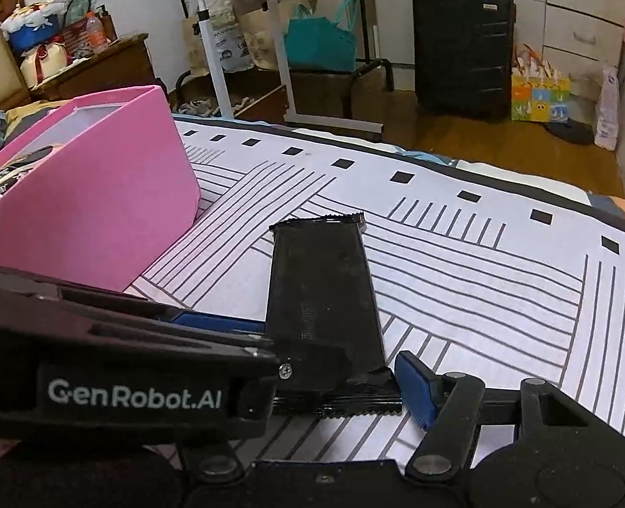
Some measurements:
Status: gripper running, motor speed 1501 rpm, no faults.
- If I'm looking through this camera, how far away is the point at x=146, y=426?
- 6 centimeters
- Are the camera and the point at x=592, y=162 separated by more than 50 centimeters?
- yes
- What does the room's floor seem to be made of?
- Brown wood or wood-look flooring
- Which has more distance from the camera: the point at x=160, y=192 or the pink fabric storage box at x=101, y=193?
- the point at x=160, y=192
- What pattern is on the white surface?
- It has groups of dark parallel lines and a row of small black squares near the edge.
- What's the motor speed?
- 1501 rpm
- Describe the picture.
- A black gripper is positioned around a dark sealed packet on a patterned white surface, with an open pink box to the left and a cluttered room behind.
- Under 10 centimeters from the camera, the point at x=130, y=379?
- yes
